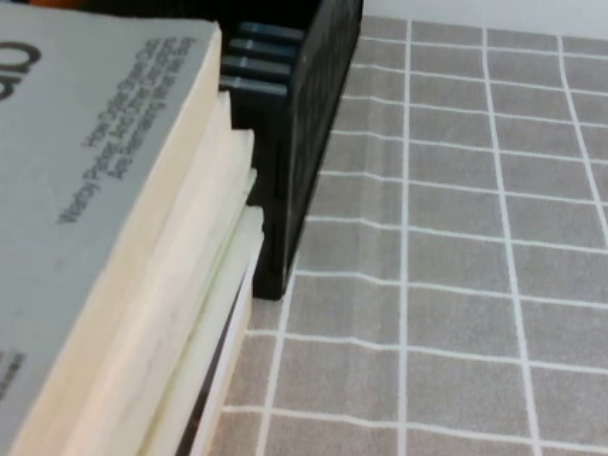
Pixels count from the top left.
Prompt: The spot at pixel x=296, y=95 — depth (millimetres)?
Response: About 310 mm from the camera.

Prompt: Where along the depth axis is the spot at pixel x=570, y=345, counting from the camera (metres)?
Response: Close to 0.35 m.

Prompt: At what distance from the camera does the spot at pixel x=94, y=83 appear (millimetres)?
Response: It's about 240 mm away.

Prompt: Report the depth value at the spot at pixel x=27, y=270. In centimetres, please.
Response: The camera is 18 cm from the spot at pixel x=27, y=270.

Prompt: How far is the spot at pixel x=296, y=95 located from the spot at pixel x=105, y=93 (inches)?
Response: ~4 in

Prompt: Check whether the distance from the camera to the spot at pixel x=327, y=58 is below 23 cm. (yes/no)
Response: No.

